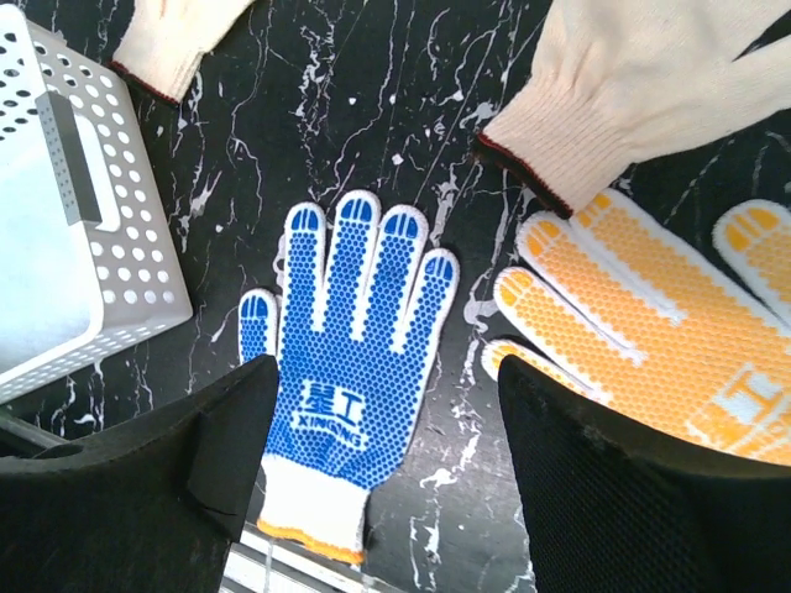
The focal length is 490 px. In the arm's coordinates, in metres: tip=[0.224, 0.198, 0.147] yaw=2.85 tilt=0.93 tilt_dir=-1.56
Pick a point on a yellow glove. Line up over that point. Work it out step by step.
Yellow glove: pixel (638, 324)
Where the gripper would land: (480, 338)
Gap right in the image ≈ 0.080 m
Gap up in the image ≈ 0.011 m
Image right, in the arm's axes = (cos(yaw), sin(yaw)) = (cos(2.85), sin(2.85)) = (-0.958, 0.287)
Image up, in the arm's axes = (-sin(yaw), cos(yaw)) = (-0.287, -0.958)
Move = gap right × image right + gap up × image up = 0.080 × (-0.958, 0.287) + 0.011 × (-0.287, -0.958) = (-0.080, 0.012) m
Goal = tip + move = (0.224, 0.198) + (-0.080, 0.012) = (0.144, 0.210) m
Distance to move = √((-0.080)² + 0.012²) = 0.081 m
Lined up to begin with (within 0.02 m)? 0.081 ≥ 0.02, so no
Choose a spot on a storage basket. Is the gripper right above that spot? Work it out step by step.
Storage basket: pixel (92, 277)
Where the gripper would land: (480, 338)
Gap right in the image ≈ -0.198 m
Gap up in the image ≈ 0.033 m
Image right, in the arm's axes = (cos(yaw), sin(yaw)) = (cos(2.85), sin(2.85)) = (-0.958, 0.287)
Image up, in the arm's axes = (-sin(yaw), cos(yaw)) = (-0.287, -0.958)
Move = gap right × image right + gap up × image up = -0.198 × (-0.958, 0.287) + 0.033 × (-0.287, -0.958) = (0.180, -0.088) m
Goal = tip + move = (0.224, 0.198) + (0.180, -0.088) = (0.404, 0.110) m
Distance to move = √(0.180² + (-0.088)²) = 0.200 m
Lined up (within 0.02 m)? 0.200 ≥ 0.02, so no
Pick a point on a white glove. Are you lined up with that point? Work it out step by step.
White glove: pixel (168, 36)
Where the gripper would land: (480, 338)
Gap right in the image ≈ -0.214 m
Gap up in the image ≈ 0.204 m
Image right, in the arm's axes = (cos(yaw), sin(yaw)) = (cos(2.85), sin(2.85)) = (-0.958, 0.287)
Image up, in the arm's axes = (-sin(yaw), cos(yaw)) = (-0.287, -0.958)
Move = gap right × image right + gap up × image up = -0.214 × (-0.958, 0.287) + 0.204 × (-0.287, -0.958) = (0.146, -0.257) m
Goal = tip + move = (0.224, 0.198) + (0.146, -0.257) = (0.370, -0.059) m
Distance to move = √(0.146² + (-0.257)²) = 0.296 m
Lined up (within 0.02 m)? 0.296 ≥ 0.02, so no
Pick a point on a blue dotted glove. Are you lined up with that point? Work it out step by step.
Blue dotted glove: pixel (355, 346)
Where the gripper would land: (480, 338)
Gap right in the image ≈ -0.075 m
Gap up in the image ≈ -0.007 m
Image right, in the arm's axes = (cos(yaw), sin(yaw)) = (cos(2.85), sin(2.85)) = (-0.958, 0.287)
Image up, in the arm's axes = (-sin(yaw), cos(yaw)) = (-0.287, -0.958)
Move = gap right × image right + gap up × image up = -0.075 × (-0.958, 0.287) + (-0.007) × (-0.287, -0.958) = (0.074, -0.015) m
Goal = tip + move = (0.224, 0.198) + (0.074, -0.015) = (0.298, 0.183) m
Distance to move = √(0.074² + (-0.015)²) = 0.076 m
Lined up (within 0.02 m)? 0.076 ≥ 0.02, so no
